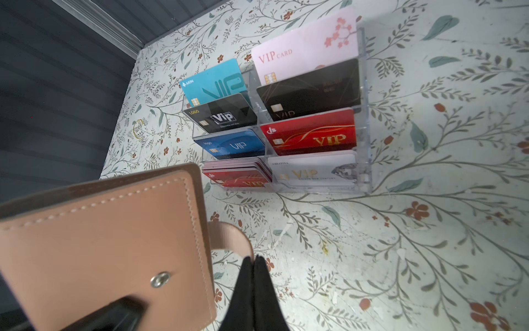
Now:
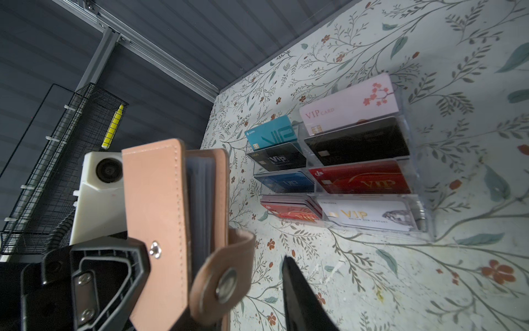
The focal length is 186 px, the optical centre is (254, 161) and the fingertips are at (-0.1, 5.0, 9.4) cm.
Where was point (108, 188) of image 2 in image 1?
out of view
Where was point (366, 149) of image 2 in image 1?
[321, 101]
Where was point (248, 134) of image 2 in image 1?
[184, 86]
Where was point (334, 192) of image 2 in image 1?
[284, 154]
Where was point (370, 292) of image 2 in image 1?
[316, 247]
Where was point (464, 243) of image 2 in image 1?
[394, 190]
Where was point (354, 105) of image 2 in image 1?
[314, 47]
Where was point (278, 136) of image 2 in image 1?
[223, 87]
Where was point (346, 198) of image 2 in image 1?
[298, 157]
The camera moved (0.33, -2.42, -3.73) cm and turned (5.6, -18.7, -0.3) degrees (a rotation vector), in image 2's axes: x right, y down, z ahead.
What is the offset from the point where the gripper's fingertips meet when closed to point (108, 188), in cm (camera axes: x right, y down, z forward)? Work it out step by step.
In image 1: out of view, so can't triangulate
Depth by eye ~ 16.8 cm
Right of the camera = (x - centre x) * depth / focal length = (108 - 254) * 16.8 / 186 = -13.2 cm
Down from the camera = (y - centre y) * depth / focal length = (188 - 161) * 16.8 / 186 = 2.4 cm
Offset = (right, down, depth) - fingertips = (-13.2, 2.4, 16.8) - (-0.1, 5.0, 9.4) = (-13.1, -2.6, 7.4) cm
Between the fingers? no
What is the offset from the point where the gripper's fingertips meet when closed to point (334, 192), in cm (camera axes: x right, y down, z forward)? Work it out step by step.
In image 1: (284, 154)
Lens distortion: small, but non-square pixels can throw off triangulation
Depth by eye ~ 23.6 cm
Right of the camera = (x - centre x) * depth / focal length = (334 - 254) * 23.6 / 186 = 10.2 cm
Down from the camera = (y - centre y) * depth / focal length = (192 - 161) * 23.6 / 186 = 3.9 cm
Offset = (right, down, depth) - fingertips = (10.2, 3.9, 23.6) - (-0.1, 5.0, 9.4) = (10.3, -1.1, 14.2) cm
Between the fingers? no
